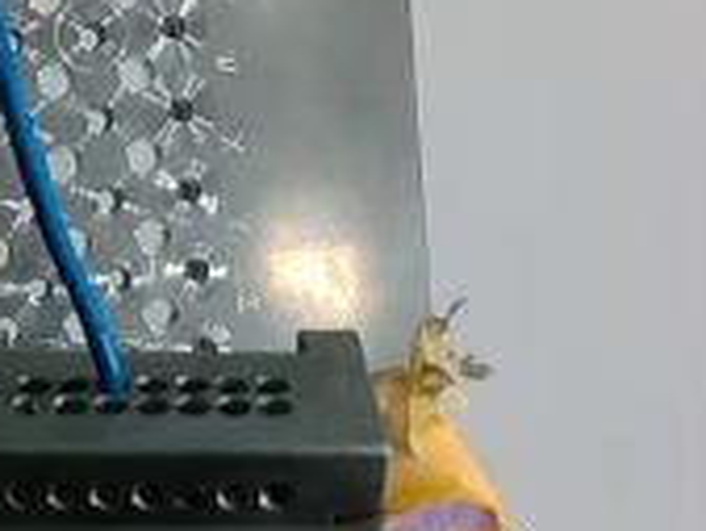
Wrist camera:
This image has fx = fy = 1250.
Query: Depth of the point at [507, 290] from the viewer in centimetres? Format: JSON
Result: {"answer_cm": 35.3}
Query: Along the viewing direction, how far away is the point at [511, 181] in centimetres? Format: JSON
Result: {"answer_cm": 34.9}
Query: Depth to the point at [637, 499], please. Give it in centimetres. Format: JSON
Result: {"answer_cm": 37.3}
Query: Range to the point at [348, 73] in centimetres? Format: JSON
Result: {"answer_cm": 32.3}
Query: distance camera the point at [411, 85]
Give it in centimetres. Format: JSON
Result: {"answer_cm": 32.8}
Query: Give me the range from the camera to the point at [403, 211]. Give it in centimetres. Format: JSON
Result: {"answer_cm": 33.0}
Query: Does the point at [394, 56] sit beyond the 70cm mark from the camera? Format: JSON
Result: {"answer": false}
